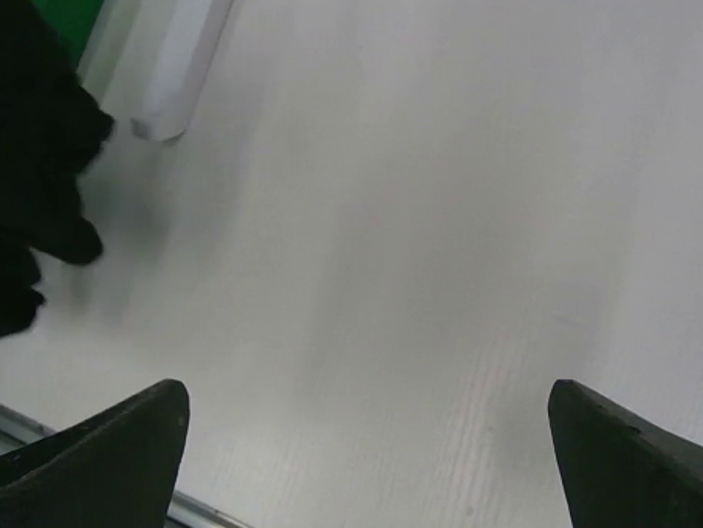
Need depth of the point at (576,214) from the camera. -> ~33.0 cm.
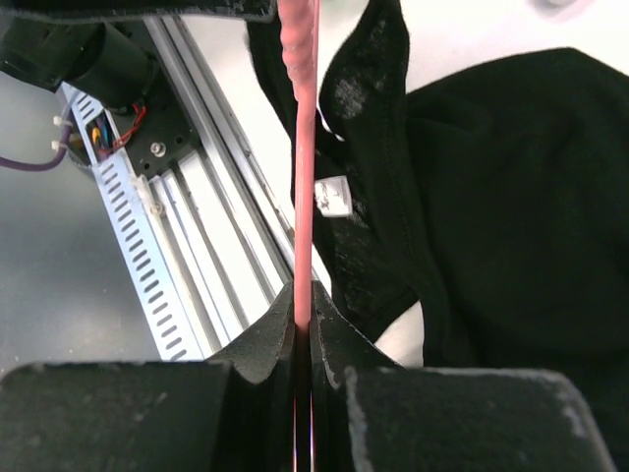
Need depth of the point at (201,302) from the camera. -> ~31.8 cm.
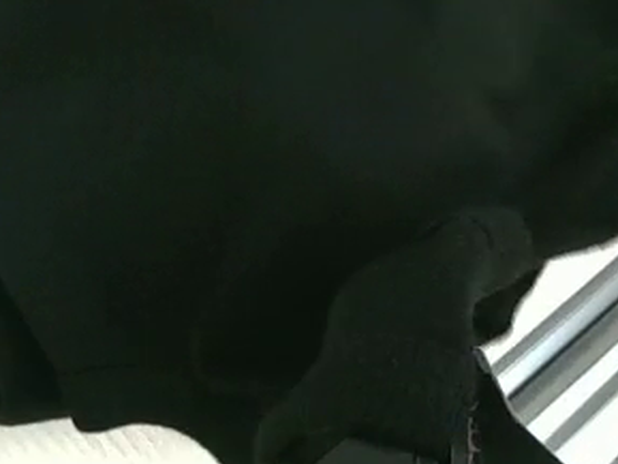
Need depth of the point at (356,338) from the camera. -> ~11.6 cm.
